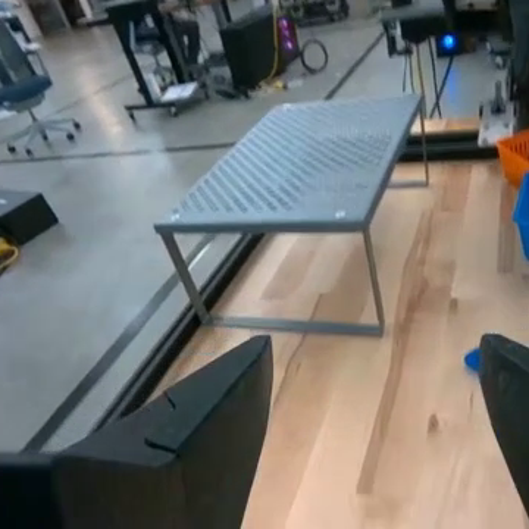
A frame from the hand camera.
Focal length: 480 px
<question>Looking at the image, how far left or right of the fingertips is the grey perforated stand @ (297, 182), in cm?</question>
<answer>Just about 5.0cm left.</answer>
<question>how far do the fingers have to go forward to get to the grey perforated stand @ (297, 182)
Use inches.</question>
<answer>14.9in.</answer>
